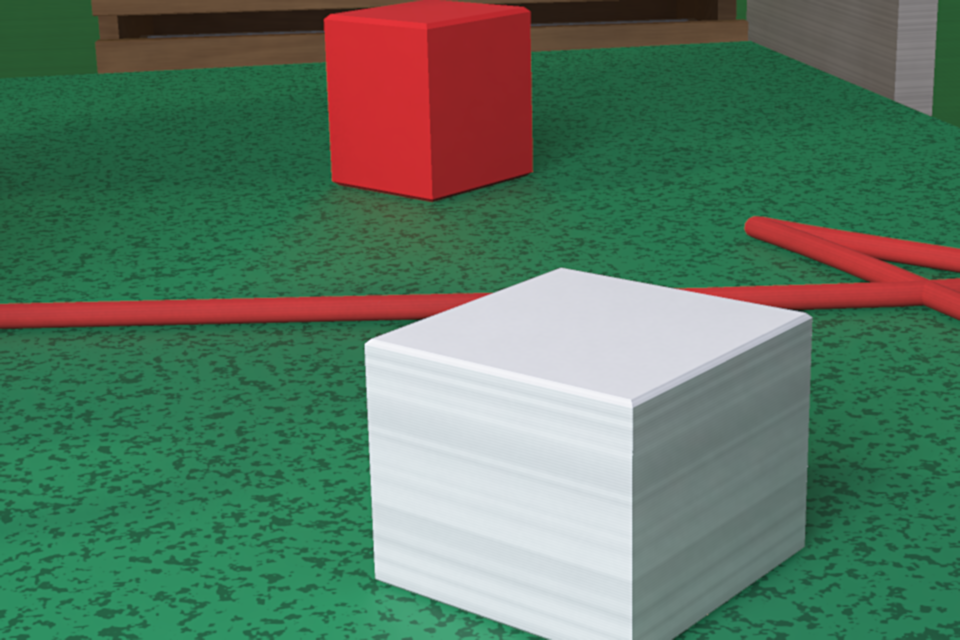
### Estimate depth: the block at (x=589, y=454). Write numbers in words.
Eight inches

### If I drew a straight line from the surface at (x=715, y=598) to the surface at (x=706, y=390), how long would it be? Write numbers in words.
One inch

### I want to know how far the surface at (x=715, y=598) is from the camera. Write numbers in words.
Nine inches

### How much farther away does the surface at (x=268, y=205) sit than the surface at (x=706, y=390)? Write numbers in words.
Nine inches

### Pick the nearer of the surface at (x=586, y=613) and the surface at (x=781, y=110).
The surface at (x=586, y=613)

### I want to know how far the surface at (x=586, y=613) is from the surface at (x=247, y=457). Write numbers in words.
Three inches

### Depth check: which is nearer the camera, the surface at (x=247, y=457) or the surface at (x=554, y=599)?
The surface at (x=554, y=599)

